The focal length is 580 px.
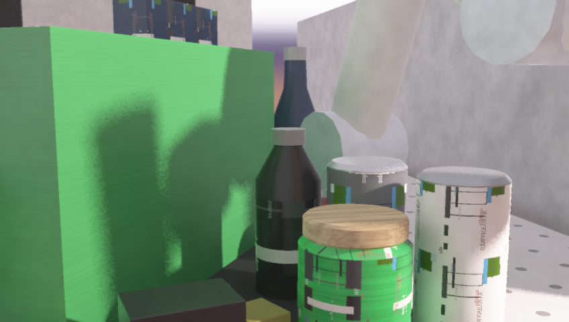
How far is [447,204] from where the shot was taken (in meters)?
0.398

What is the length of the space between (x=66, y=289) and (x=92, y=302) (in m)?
0.030

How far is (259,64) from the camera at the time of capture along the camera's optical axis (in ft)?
2.153

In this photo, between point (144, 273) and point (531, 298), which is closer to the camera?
point (144, 273)

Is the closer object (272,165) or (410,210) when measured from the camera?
(272,165)

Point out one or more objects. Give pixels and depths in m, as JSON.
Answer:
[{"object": "bottle", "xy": [283, 212], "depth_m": 0.493}, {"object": "jar", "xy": [355, 265], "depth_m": 0.366}]

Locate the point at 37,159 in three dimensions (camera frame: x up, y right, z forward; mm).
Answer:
(1, -152, 359)

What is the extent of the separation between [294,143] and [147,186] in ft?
0.423

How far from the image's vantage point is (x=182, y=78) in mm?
493

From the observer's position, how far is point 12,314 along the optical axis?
383mm

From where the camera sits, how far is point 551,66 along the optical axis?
2.533ft

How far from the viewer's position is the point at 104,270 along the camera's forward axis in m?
0.404

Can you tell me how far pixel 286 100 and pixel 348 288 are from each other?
43.1 cm

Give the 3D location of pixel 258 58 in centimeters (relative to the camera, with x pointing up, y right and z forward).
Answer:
(11.5, -2.9, 65.3)

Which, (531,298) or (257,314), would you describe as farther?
(531,298)

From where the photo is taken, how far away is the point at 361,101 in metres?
0.668

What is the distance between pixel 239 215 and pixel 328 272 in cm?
26.1

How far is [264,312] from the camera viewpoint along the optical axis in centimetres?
39.4
